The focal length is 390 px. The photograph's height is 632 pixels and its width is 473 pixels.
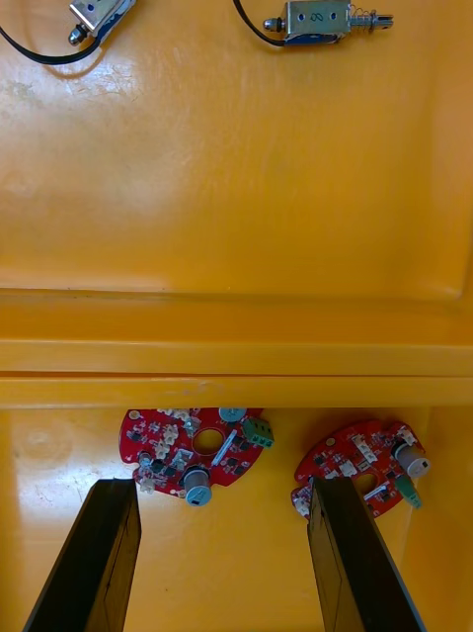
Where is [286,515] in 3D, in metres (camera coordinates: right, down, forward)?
(0.035, 0.140, 0.275)

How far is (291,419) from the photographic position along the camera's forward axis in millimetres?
253

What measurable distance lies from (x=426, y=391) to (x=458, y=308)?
0.257 ft

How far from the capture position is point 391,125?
8.13 inches

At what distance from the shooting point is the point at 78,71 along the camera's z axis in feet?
0.606

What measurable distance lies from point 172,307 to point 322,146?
0.385 feet

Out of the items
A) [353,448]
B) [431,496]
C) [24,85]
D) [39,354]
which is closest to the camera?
[39,354]

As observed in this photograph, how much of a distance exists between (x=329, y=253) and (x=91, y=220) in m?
0.134

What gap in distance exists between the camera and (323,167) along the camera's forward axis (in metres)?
0.210

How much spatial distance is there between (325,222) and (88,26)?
148 millimetres

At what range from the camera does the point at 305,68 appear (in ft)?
0.637

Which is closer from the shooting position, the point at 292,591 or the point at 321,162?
the point at 321,162

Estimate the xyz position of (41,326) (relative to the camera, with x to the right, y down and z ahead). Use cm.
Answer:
(-8.6, 0.5, 16.8)

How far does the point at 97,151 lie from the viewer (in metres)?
0.196

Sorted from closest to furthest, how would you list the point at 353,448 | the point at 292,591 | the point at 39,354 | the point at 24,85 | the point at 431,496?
the point at 39,354 → the point at 24,85 → the point at 353,448 → the point at 431,496 → the point at 292,591

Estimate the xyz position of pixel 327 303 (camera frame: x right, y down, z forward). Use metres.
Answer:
(0.053, -0.008, 0.228)

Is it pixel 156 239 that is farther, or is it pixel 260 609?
pixel 260 609

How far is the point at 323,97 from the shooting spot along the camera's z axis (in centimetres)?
19.9

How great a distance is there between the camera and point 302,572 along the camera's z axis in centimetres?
29.1

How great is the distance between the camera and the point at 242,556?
282mm

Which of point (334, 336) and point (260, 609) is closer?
point (334, 336)

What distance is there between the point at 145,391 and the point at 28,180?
0.128 meters

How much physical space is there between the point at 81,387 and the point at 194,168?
0.123 metres
